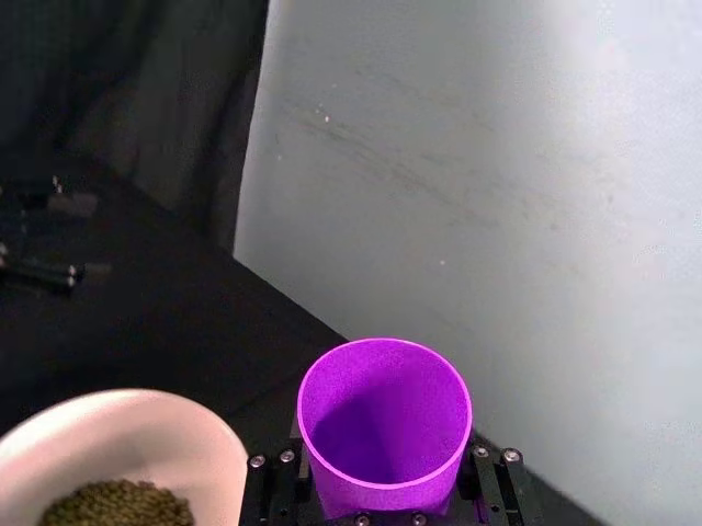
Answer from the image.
Question: Is point (674, 272) at less than 0.23 meters from the camera? True or false?
Answer: false

Question: Report the depth value at point (310, 31). Use m. Number only.
Answer: 0.808

Question: How long would a straight line from point (61, 316) to point (674, 272) be, in m? Number only.
Answer: 0.740

Question: Compare point (116, 344) with point (498, 54): which one is closer to the camera?
Answer: point (116, 344)

Question: How much farther away does point (589, 25) sit than point (61, 316), in m? Number only.
Answer: 0.162

